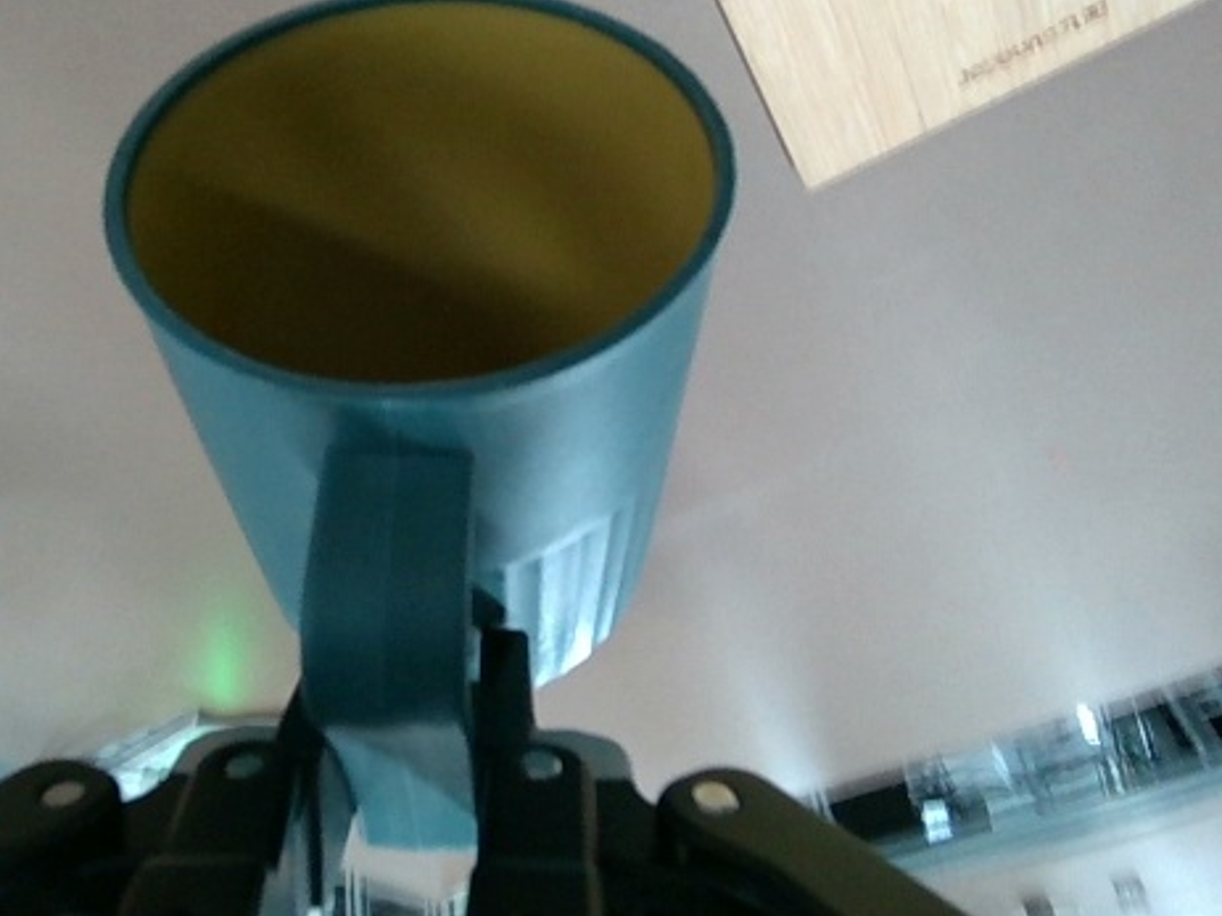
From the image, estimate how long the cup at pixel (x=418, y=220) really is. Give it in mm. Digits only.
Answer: 106
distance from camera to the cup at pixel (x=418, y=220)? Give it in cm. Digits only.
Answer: 16.9
